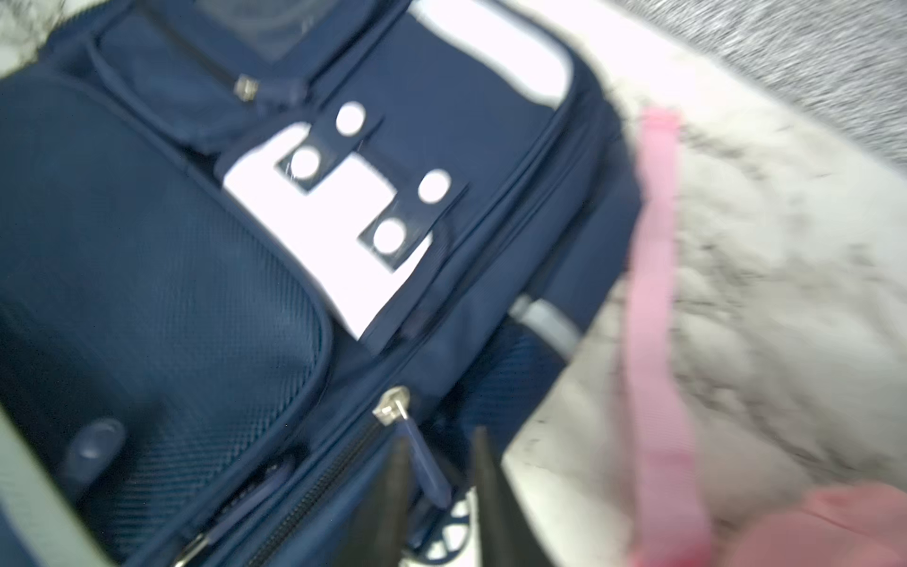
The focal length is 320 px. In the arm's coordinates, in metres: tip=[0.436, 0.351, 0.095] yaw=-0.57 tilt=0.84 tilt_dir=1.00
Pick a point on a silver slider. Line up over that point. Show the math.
Silver slider: pixel (393, 406)
Where the gripper would land: (447, 445)
Gap right in the picture ≈ -0.022 m
Gap up in the picture ≈ 0.014 m
Picture right, in the arm's axes = (cos(yaw), sin(yaw)) = (cos(-0.57), sin(-0.57)) = (0.842, -0.540)
Picture up, in the arm's axes = (-sin(yaw), cos(yaw)) = (0.540, 0.842)
Move = gap right × picture right + gap up × picture up = -0.022 × (0.842, -0.540) + 0.014 × (0.540, 0.842) = (-0.011, 0.024) m
Goal = tip + move = (0.436, 0.351) + (-0.011, 0.024) = (0.425, 0.375) m
Distance to move = √((-0.011)² + 0.024²) = 0.026 m
Lined up before the move (within 0.02 m)? 0.026 ≥ 0.02, so no
